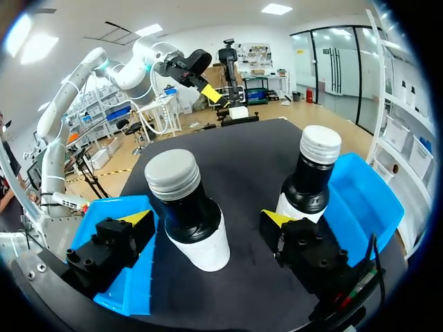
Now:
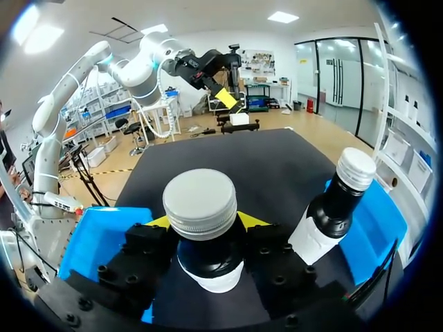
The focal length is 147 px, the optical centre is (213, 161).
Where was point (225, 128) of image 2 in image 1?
[225, 122]
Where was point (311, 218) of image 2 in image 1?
[283, 194]
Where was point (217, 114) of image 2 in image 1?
[216, 109]
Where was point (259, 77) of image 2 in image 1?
[256, 69]
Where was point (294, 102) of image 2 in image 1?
[293, 93]
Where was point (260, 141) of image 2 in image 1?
[254, 132]
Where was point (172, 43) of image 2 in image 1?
[161, 46]
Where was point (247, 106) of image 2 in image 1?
[246, 100]
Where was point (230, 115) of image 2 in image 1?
[230, 109]
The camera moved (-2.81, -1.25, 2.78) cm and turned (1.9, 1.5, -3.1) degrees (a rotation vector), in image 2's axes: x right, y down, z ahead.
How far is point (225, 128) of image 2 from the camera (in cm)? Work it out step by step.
Same point in image 1: (225, 122)
Lens distortion: small
Corrected for the turn = (225, 122) rotated by (-1.9, -1.5, 3.1) degrees = (223, 128)
Shift in x = 223 − 225 = -2 px, too small to triangulate
Depth by eye ≈ 239.9 cm
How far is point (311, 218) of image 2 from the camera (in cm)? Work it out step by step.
Same point in image 1: (283, 194)
Lens distortion: too large to triangulate
Depth by eye ≈ 11.7 cm
